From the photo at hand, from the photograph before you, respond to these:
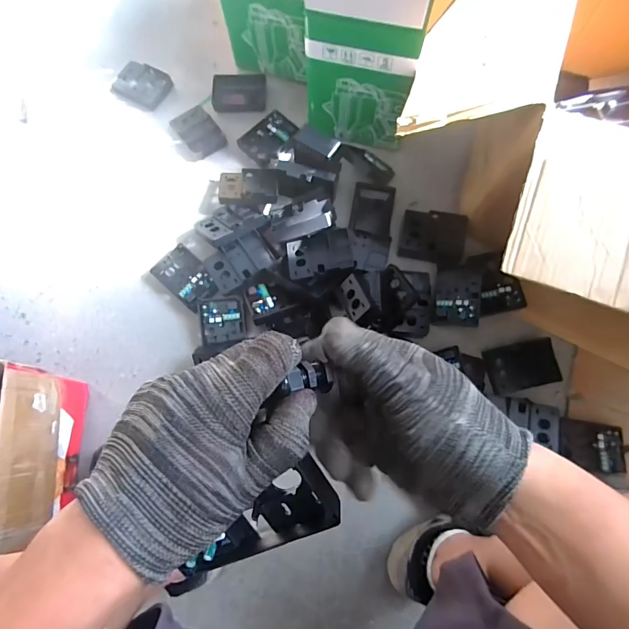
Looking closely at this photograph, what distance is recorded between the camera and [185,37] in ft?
3.12

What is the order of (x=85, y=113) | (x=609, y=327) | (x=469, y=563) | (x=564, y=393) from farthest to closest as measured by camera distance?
(x=85, y=113) > (x=609, y=327) > (x=564, y=393) > (x=469, y=563)

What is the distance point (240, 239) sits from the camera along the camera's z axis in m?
0.77

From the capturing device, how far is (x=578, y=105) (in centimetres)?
82.2

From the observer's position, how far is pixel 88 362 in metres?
0.78

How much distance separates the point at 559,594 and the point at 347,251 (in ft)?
2.06

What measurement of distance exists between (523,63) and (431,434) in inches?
23.11

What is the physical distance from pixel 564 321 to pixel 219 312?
0.71 metres

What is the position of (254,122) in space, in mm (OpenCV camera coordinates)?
(-139, -446, 915)

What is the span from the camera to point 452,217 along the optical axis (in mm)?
773

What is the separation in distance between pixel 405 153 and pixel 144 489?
96.0 cm

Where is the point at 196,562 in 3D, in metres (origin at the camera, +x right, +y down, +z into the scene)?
(-0.081, 0.169, 0.269)

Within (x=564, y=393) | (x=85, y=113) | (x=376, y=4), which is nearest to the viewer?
(x=376, y=4)

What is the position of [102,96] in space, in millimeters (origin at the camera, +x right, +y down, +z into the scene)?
(-482, -497, 899)

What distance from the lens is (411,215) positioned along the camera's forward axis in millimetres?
782

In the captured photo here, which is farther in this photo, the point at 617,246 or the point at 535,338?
the point at 535,338

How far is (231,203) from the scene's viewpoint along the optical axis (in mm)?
818

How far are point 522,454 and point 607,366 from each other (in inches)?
27.38

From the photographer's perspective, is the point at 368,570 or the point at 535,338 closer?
the point at 368,570

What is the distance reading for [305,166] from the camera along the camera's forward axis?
2.580 feet

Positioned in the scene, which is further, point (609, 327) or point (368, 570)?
point (609, 327)

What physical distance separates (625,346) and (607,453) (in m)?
0.25

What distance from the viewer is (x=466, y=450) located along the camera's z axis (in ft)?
0.67
